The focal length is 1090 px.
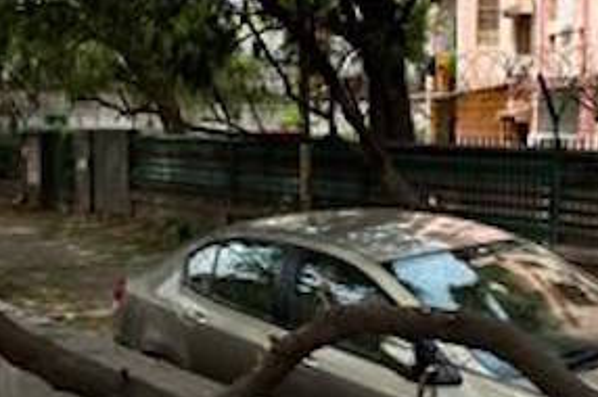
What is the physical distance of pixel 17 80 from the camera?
23422 millimetres

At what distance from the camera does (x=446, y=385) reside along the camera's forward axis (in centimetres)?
446

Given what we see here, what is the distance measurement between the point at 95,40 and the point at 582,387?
44.8ft

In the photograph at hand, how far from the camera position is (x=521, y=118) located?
2539 cm

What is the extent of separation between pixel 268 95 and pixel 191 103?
389 cm

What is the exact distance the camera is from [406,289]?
506cm

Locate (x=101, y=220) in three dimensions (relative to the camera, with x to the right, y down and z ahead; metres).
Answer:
(-3.39, 0.38, 18.81)

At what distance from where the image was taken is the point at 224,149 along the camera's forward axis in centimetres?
1612

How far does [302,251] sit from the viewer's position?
18.3ft

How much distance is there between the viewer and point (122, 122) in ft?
111

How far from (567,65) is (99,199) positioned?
10.4 m

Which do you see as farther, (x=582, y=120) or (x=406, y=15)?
(x=582, y=120)

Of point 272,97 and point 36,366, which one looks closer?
point 36,366

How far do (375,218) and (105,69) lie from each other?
1556cm

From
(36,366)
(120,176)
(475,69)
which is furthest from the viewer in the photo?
(475,69)

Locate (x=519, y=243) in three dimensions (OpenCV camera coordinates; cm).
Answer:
(120, 24, 586)

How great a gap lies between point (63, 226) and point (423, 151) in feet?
27.0

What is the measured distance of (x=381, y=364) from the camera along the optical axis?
4.80 meters

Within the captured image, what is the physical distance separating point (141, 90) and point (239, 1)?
7390 mm

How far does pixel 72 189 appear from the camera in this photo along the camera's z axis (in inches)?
810

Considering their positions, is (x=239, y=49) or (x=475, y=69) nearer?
(x=239, y=49)

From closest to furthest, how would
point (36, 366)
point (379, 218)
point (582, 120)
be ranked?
point (36, 366), point (379, 218), point (582, 120)

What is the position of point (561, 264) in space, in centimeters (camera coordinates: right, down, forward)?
(141, 35, 578)
